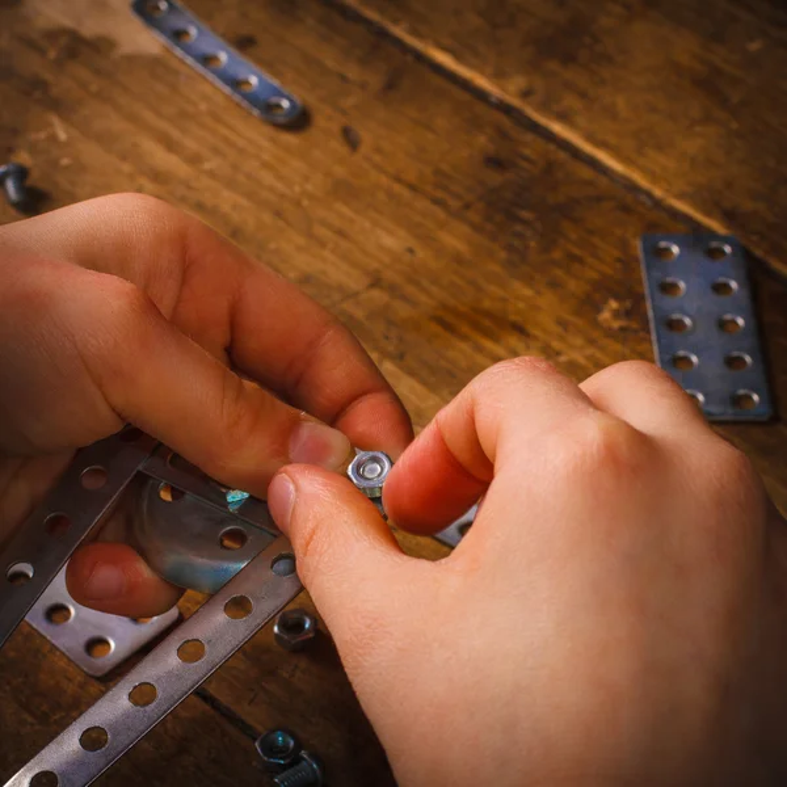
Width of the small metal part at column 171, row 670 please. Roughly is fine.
1 cm
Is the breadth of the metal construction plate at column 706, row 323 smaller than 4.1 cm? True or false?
True
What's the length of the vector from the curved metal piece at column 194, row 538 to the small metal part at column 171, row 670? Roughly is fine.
3 cm
